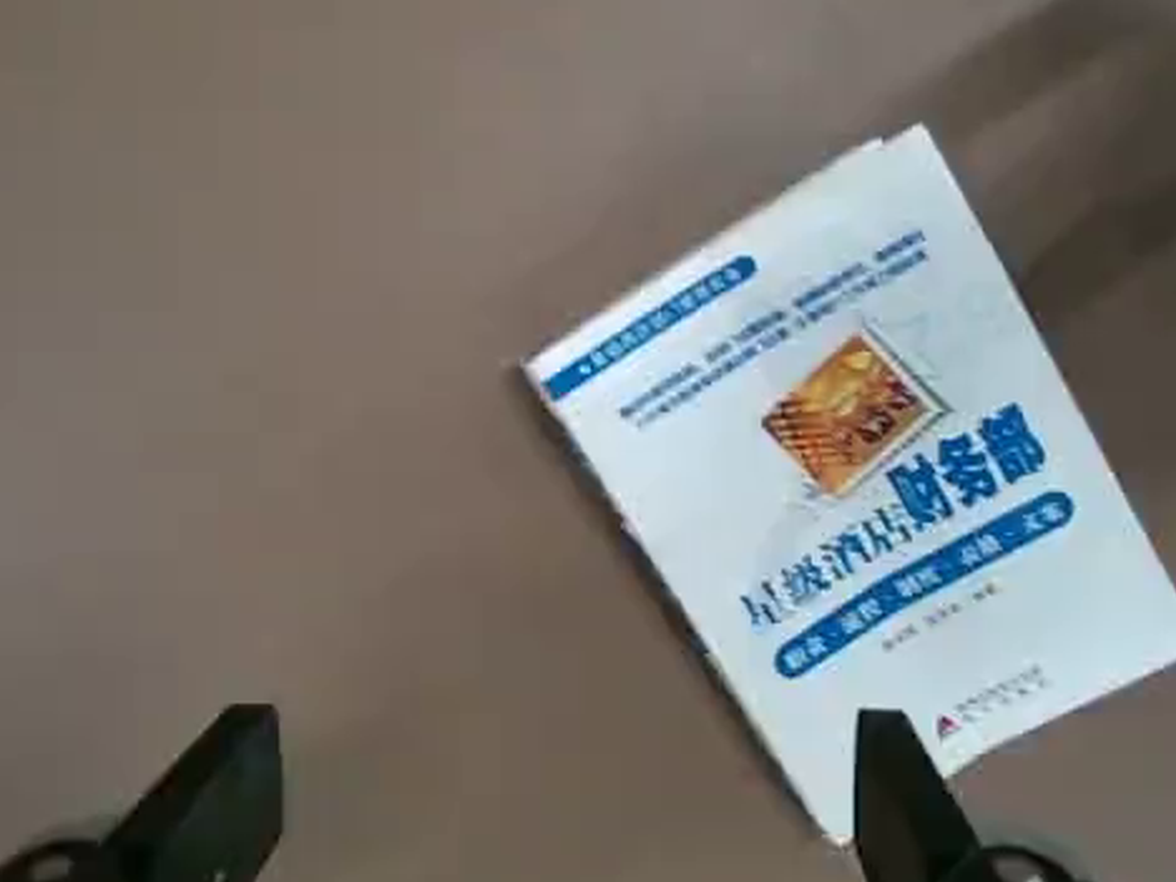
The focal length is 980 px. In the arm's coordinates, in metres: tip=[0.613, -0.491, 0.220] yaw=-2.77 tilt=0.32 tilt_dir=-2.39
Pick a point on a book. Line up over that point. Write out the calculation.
Book: at (835, 435)
Going straight down, the gripper lands at: (443, 534)
Gap right in the picture ≈ 0.146 m
Gap up in the picture ≈ 0.036 m
Picture right, in the arm's axes = (cos(yaw), sin(yaw)) = (cos(-2.77), sin(-2.77)) = (-0.932, -0.363)
Picture up, in the arm's axes = (-sin(yaw), cos(yaw)) = (0.363, -0.932)
Move = gap right * picture right + gap up * picture up = 0.146 * (-0.932, -0.363) + 0.036 * (0.363, -0.932) = (-0.123, -0.087) m
Goal = tip + move = (0.613, -0.491) + (-0.123, -0.087) = (0.490, -0.578) m
Distance to move = sqrt((-0.123)^2 + (-0.087)^2) = 0.151 m
Lined up already (within 0.02 m)? 0.151 >= 0.02, so no
